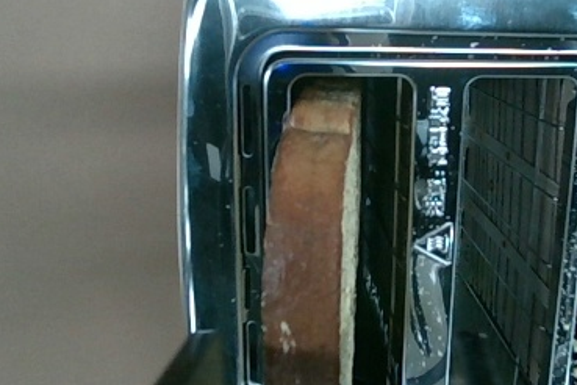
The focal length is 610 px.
- Trimming a strip off just one side edge, which side, right or left, would you crop to cut out the slice at 311,224 but keep the toaster at 496,13?
= left
- If paint floods the photo upward from the bottom, does the toaster at 496,13 stay clear of it longer than the slice at 311,224?
= yes
- Is the toaster at 496,13 most distant from the left or right edge of the photo?
= left
- Scanning this photo from top to bottom, which of the toaster at 496,13 or the slice at 311,224 do you reach last?
= the slice
